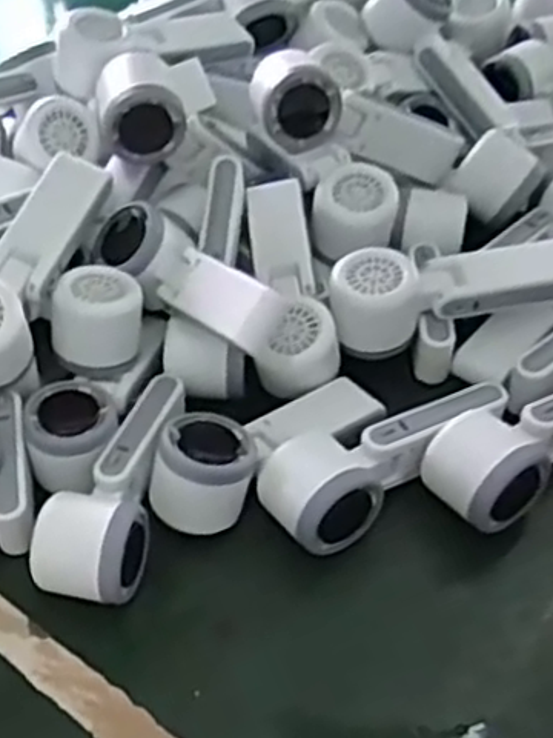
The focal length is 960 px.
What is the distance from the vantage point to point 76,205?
2.073 feet

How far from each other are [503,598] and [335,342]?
19.7 centimetres

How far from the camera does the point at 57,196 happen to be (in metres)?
0.631

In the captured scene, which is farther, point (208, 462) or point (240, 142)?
point (240, 142)

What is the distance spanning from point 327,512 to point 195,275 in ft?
0.590

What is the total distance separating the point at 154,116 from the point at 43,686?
39.3 cm

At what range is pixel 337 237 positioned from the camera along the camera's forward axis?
0.702 metres

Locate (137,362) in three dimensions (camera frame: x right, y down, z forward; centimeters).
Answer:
(-9.3, -0.3, 64.1)

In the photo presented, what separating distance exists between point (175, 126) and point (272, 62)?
104mm

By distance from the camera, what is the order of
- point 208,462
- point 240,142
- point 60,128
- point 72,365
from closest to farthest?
point 208,462 < point 72,365 < point 60,128 < point 240,142

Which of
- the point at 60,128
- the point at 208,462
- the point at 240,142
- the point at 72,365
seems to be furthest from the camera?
the point at 240,142

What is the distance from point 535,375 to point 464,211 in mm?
158

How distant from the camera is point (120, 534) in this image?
51.9 cm

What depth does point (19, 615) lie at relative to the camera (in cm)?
53.4

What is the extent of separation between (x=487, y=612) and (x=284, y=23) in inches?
21.31

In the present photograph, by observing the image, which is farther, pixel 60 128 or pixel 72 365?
pixel 60 128

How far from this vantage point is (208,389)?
636 millimetres

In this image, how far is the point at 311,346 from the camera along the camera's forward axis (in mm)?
632

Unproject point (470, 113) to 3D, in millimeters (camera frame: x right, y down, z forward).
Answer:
(153, -201, 829)

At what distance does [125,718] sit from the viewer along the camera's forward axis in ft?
1.610

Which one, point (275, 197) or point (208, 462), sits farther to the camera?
point (275, 197)

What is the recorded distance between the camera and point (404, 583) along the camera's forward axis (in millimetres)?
575

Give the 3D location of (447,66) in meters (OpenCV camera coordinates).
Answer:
(0.135, -0.239, 0.836)
